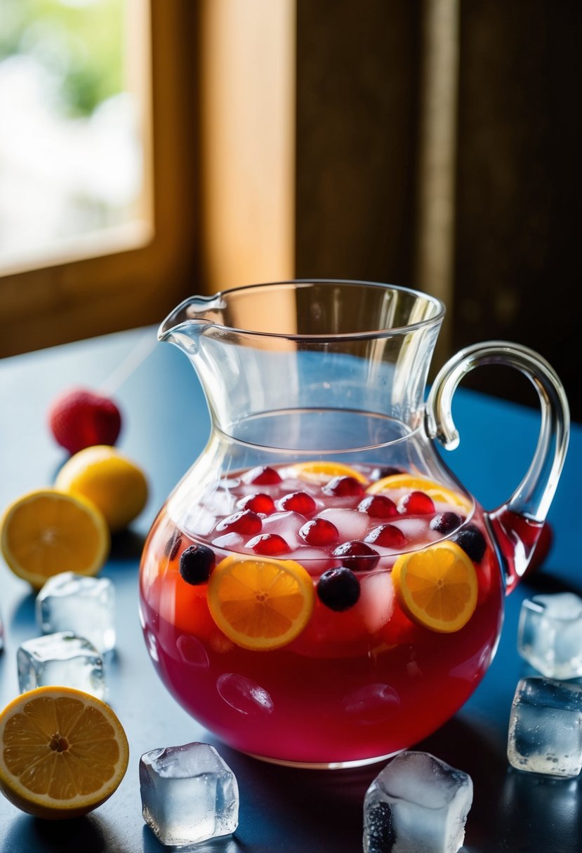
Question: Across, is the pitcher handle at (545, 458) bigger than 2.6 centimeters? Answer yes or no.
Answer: Yes.

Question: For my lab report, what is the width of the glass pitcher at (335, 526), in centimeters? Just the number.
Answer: 18.3

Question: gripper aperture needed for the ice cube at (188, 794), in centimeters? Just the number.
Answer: 4.5

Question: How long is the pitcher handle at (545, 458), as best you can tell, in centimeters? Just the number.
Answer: 12.0

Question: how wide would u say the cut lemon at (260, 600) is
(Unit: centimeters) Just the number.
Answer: 4.9

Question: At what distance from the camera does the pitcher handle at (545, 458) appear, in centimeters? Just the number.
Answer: 84.2

